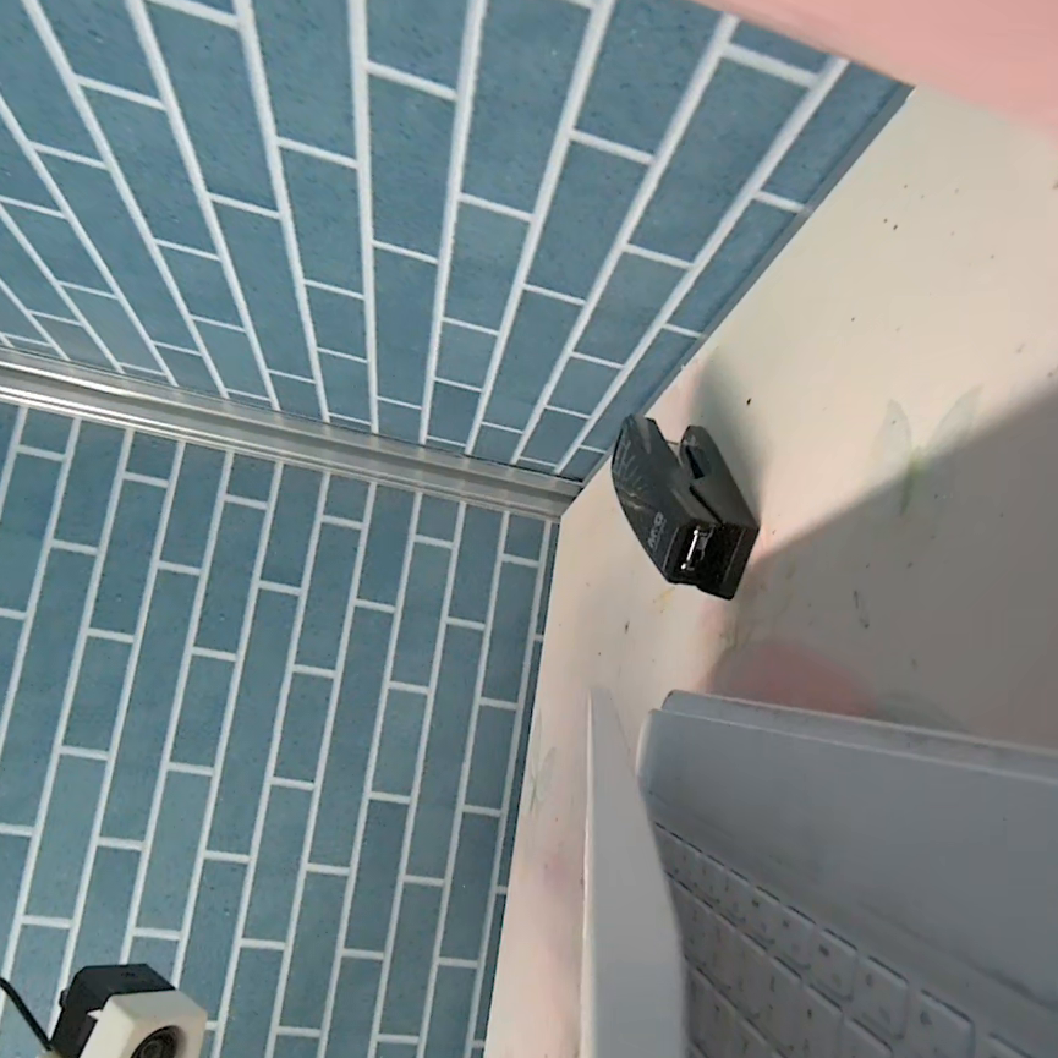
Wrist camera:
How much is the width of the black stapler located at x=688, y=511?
roughly 4.3 cm
